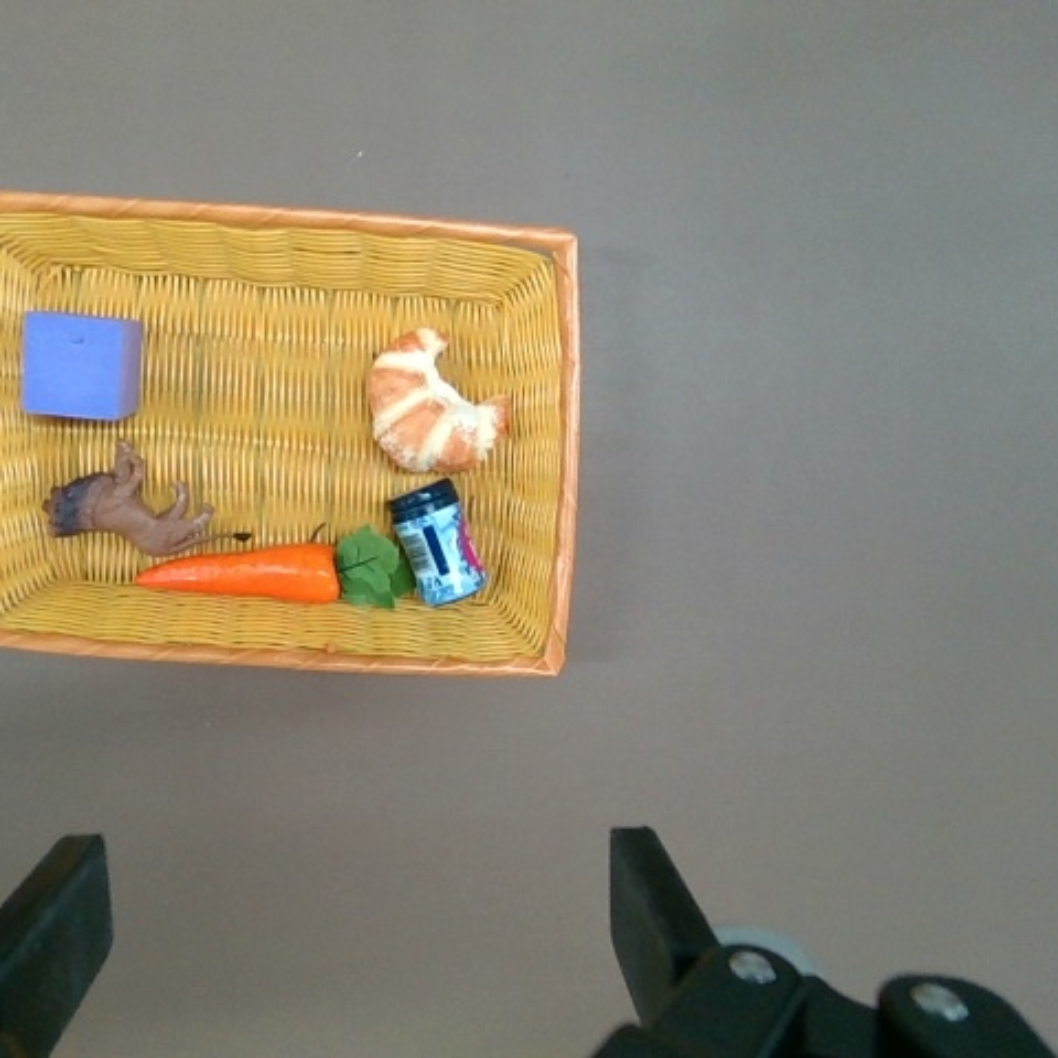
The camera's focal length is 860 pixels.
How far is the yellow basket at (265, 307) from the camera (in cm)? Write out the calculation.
Actual size ~ 28.4 cm
Edge pixels: (240, 662), (266, 209)
Size in the image = sqrt((266 - 240)**2 + (662 - 209)**2) = 454 px
Distance = focal length * actual size / size in the image = 860 * 28.4 / 454 = 53.8 cm
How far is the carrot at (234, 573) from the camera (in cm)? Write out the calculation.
Actual size ~ 13.6 cm
Edge pixels: (142, 573), (336, 573)
Size in the image = 336 - 142 = 194 px
Distance = focal length * actual size / size in the image = 860 * 13.6 / 194 = 60.3 cm
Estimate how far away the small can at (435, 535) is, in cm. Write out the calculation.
Actual size ~ 7.8 cm
Edge pixels: (416, 489), (461, 597)
Size in the image = sqrt((461 - 416)**2 + (597 - 489)**2) = 117 px
Distance = focal length * actual size / size in the image = 860 * 7.8 / 117 = 57.3 cm
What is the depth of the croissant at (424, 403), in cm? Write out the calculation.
Actual size ~ 9.5 cm
Edge pixels: (376, 359), (481, 457)
Size in the image = sqrt((481 - 376)**2 + (457 - 359)**2) = 144 px
Distance = focal length * actual size / size in the image = 860 * 9.5 / 144 = 56.7 cm
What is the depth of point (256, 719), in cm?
61.9
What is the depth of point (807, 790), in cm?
63.8
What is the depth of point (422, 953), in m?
0.64
